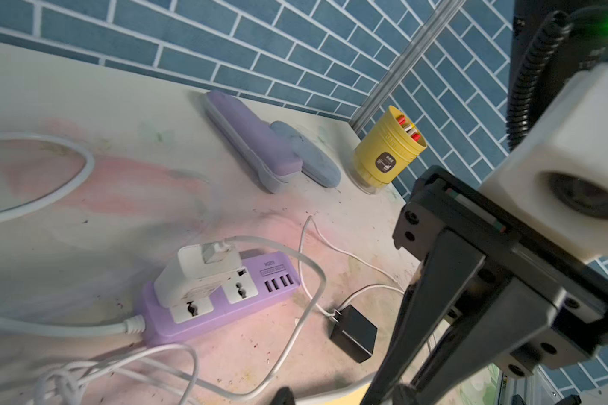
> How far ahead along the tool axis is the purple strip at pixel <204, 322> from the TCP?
12.3cm.
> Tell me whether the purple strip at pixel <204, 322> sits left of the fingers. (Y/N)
Y.
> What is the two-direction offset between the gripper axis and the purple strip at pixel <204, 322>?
11.9cm to the left, 9.1cm down.
